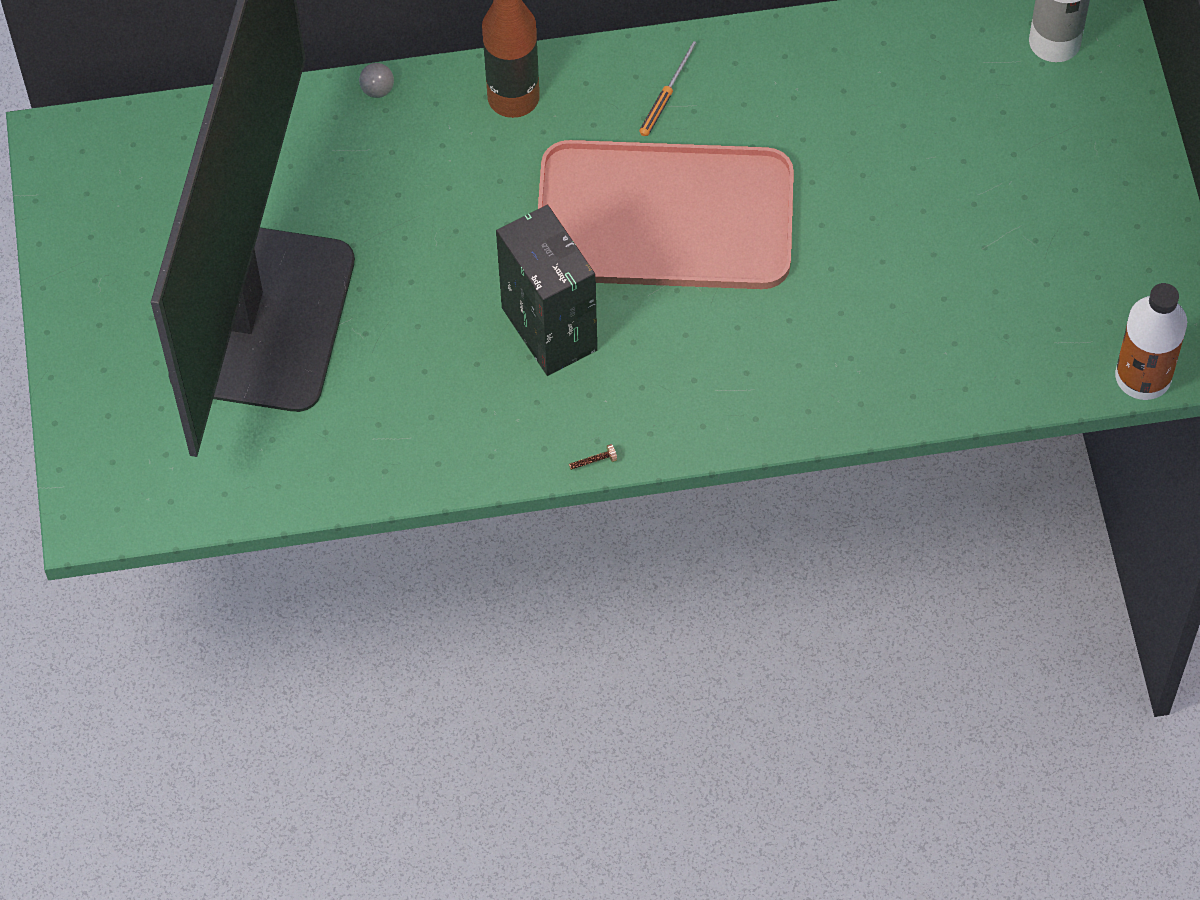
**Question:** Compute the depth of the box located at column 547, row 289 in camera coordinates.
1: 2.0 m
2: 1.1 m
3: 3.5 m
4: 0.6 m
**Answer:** 3

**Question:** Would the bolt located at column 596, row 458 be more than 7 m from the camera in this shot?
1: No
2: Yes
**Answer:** 1

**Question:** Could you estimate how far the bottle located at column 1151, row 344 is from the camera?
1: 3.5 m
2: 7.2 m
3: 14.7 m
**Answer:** 1

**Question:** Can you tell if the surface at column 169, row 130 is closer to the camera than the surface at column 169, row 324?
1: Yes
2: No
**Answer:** 2

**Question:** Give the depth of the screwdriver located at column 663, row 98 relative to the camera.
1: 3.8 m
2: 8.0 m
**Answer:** 1

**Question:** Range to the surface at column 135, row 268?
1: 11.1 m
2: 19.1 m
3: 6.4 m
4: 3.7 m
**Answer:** 4

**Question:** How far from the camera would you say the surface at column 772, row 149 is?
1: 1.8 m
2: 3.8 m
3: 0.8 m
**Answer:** 2

